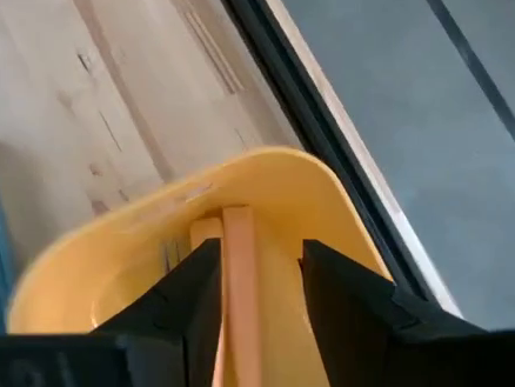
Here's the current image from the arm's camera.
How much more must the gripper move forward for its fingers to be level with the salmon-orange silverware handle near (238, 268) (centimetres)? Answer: 8.6 centimetres.
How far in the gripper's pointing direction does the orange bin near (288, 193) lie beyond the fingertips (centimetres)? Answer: 8.6 centimetres.
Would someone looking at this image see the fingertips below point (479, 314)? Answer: No.
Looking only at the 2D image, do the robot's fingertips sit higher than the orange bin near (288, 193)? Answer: No.
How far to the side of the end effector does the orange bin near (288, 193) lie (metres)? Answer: Right by 0.019 metres.
